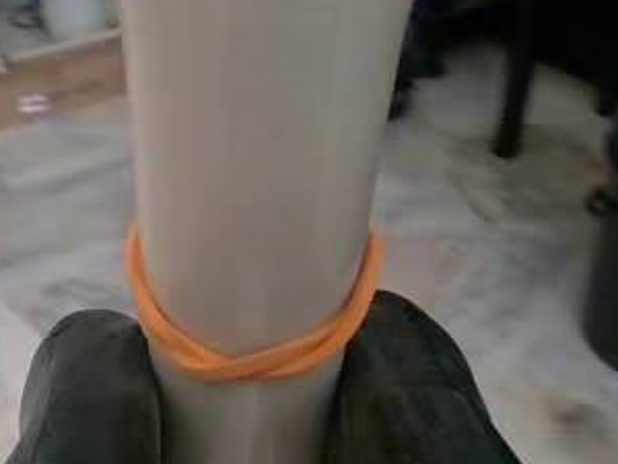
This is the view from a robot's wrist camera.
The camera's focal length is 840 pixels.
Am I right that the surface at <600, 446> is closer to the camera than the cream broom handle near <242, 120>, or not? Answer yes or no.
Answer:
no
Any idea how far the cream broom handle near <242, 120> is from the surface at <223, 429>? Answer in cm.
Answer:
3.4cm
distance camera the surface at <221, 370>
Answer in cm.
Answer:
7.5cm
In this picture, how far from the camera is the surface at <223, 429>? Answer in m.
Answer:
0.082m
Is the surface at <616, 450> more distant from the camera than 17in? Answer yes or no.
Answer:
yes
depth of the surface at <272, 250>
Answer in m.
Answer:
0.070m
